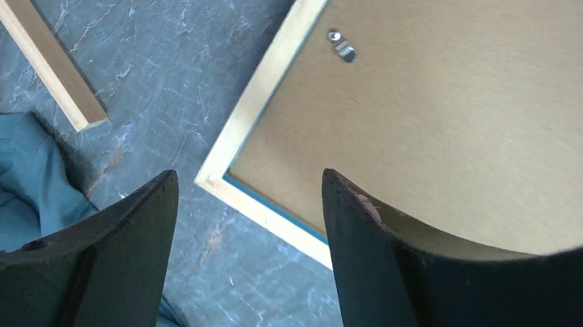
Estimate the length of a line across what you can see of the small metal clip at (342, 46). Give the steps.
True size ≈ 2.4 cm
Edges: (329, 31), (354, 61)
Size in the image = √((354 − 329)² + (61 − 31)²) = 39 px
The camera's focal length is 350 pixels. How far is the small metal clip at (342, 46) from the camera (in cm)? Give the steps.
Depth = focal length × true size ÷ size in the image = 350 × 2.4 ÷ 39 = 21.5 cm
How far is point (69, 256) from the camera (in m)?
0.063
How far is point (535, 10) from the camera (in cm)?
18.7
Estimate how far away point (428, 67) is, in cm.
20.9
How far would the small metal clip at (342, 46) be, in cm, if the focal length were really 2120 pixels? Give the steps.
Depth = focal length × true size ÷ size in the image = 2120 × 2.4 ÷ 39 = 130.5 cm
